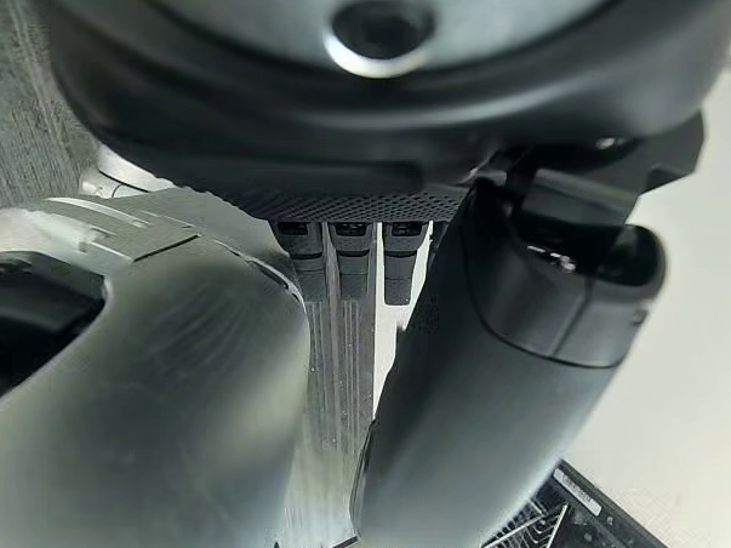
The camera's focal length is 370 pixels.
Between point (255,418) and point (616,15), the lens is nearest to point (616,15).
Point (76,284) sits eighty-eight millimetres from the camera.
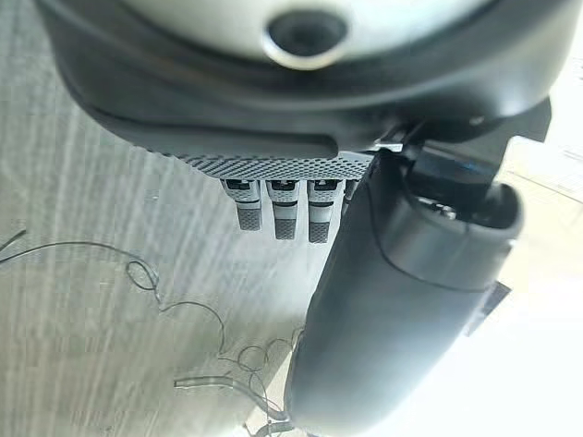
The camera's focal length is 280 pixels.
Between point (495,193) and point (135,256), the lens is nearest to point (495,193).
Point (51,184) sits five hundred thirty-nine millimetres from the camera.
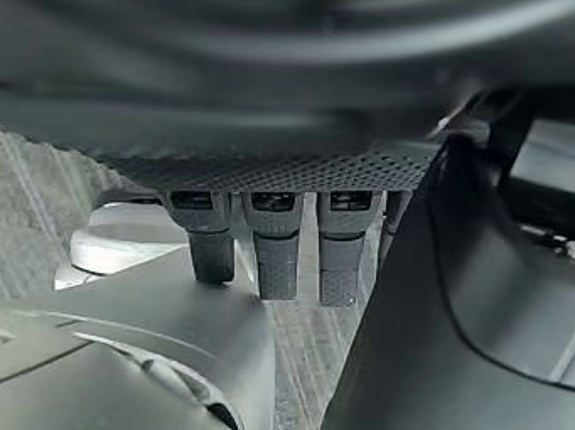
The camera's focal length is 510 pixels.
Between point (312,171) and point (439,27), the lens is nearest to point (439,27).
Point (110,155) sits seventy-nine millimetres from the camera.
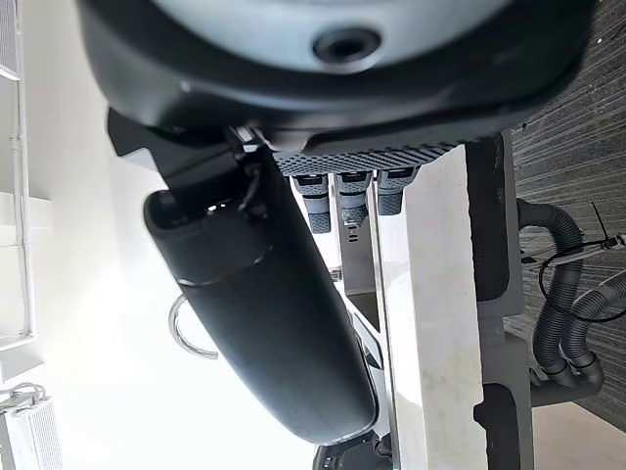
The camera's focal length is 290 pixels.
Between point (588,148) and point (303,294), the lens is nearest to point (303,294).
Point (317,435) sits seventy-nine millimetres from the camera.
